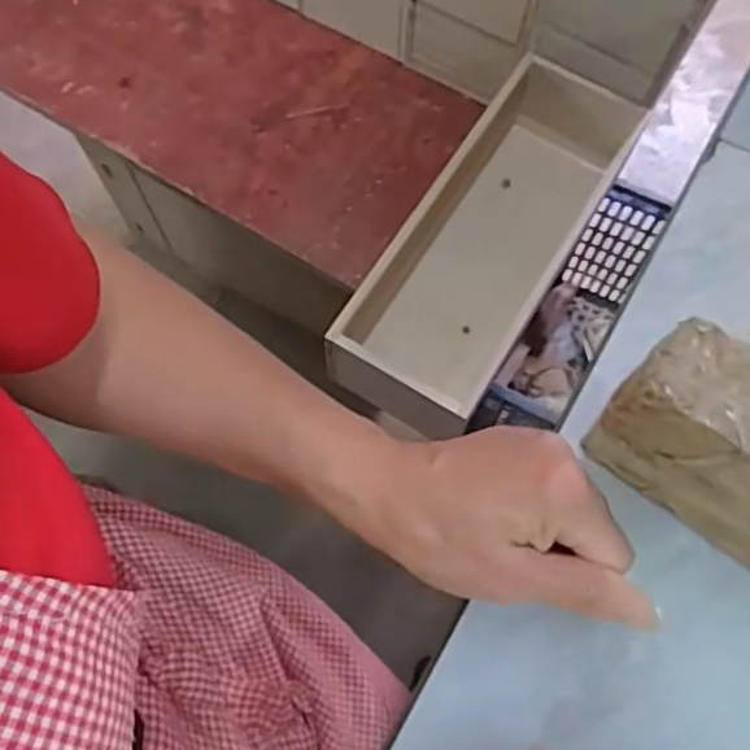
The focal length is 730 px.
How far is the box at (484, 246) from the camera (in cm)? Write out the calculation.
Edge pixels: (578, 76), (378, 407)
Real size ≈ 34.8 cm
Size in pixels = √((578 - 378)² + (407 - 76)²) = 387 px
Distance from the camera = focal length · real size / size in pixels = 730 · 34.8 / 387 = 65.6 cm
